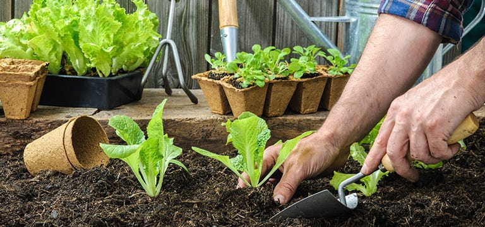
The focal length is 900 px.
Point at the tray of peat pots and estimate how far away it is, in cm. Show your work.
Location: (259, 82)
Opposite edges: (237, 116), (285, 48)
Size in the image = sqrt((285 - 237)^2 + (116 - 48)^2) = 83 px
Actual size: about 11.9 cm
Depth = focal length * actual size / size in the image = 900 * 11.9 / 83 = 129.0 cm
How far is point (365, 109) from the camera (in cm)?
109.5
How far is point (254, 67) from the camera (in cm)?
127.8
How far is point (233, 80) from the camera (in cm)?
128.5
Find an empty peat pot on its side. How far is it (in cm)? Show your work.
Location: (68, 147)
Opposite edges: (24, 161), (106, 136)
Size in the image = sqrt((106 - 24)^2 + (161 - 136)^2) = 86 px
Actual size: about 11.0 cm
Depth = focal length * actual size / size in the image = 900 * 11.0 / 86 = 115.1 cm
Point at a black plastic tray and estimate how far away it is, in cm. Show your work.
Location: (92, 91)
Opposite edges: (43, 92), (143, 88)
Size in the image = sqrt((143 - 43)^2 + (92 - 88)^2) = 100 px
Actual size: about 14.8 cm
Depth = focal length * actual size / size in the image = 900 * 14.8 / 100 = 133.2 cm
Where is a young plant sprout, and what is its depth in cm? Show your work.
Location: (250, 147)
Opposite edges: (192, 147), (311, 133)
Size in the image = sqrt((311 - 192)^2 + (147 - 133)^2) = 120 px
Actual size: about 14.0 cm
Depth = focal length * actual size / size in the image = 900 * 14.0 / 120 = 105.0 cm
